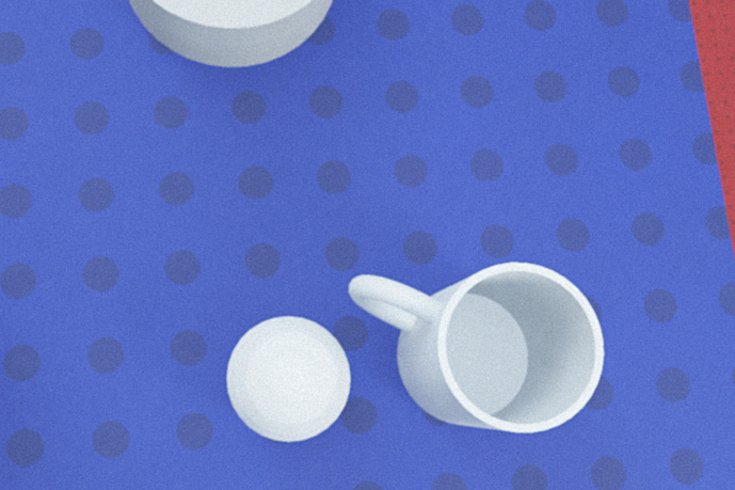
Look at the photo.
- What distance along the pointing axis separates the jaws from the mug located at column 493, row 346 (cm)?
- It's 29.1 cm.
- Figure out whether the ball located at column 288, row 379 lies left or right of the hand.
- The ball located at column 288, row 379? left.
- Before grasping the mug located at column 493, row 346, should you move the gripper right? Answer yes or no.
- yes
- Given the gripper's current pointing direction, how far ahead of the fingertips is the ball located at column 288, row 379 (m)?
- 0.229 m forward.
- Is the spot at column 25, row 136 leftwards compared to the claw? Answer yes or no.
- yes
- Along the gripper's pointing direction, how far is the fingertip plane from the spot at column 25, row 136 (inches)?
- Still 13.1 in.
